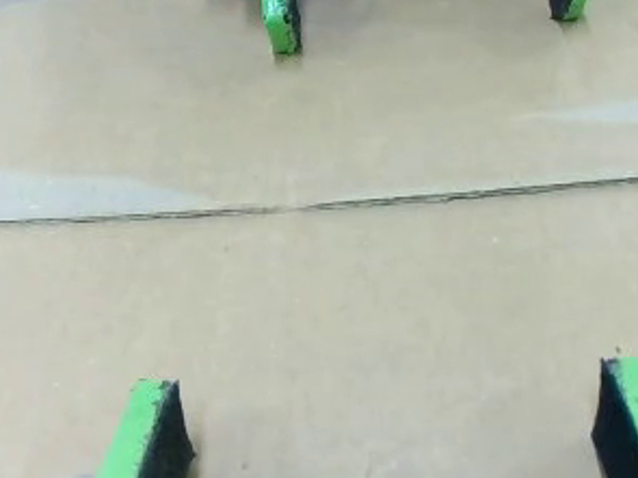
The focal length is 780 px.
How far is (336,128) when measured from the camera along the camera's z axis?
8.54 inches

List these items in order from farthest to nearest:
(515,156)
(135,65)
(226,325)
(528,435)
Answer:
(135,65)
(515,156)
(226,325)
(528,435)

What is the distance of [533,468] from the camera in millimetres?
140

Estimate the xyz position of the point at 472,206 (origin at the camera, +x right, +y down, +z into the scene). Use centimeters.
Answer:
(3.8, -0.8, 19.3)

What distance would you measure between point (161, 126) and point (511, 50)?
10.8 cm

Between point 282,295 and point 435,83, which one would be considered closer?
point 282,295

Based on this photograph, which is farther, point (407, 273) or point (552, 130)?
point (552, 130)

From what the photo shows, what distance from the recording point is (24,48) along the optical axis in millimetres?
267

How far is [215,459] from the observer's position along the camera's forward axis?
0.150 metres

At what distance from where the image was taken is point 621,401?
0.118m

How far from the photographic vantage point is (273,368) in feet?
0.531

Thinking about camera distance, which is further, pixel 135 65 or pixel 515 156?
pixel 135 65

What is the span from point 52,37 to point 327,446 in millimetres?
192

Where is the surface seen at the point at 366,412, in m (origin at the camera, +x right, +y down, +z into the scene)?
(0.009, 0.034, 0.153)

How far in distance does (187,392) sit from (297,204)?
6.1 centimetres

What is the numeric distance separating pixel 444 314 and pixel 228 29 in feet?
0.454

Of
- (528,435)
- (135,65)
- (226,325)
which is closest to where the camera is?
(528,435)

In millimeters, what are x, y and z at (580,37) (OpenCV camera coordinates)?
(81, -61, 227)

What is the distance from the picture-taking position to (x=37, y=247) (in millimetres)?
204

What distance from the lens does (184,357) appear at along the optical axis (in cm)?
16.7

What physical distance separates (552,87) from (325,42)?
0.240 ft

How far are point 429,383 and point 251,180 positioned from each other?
0.265ft

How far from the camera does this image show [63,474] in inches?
5.95
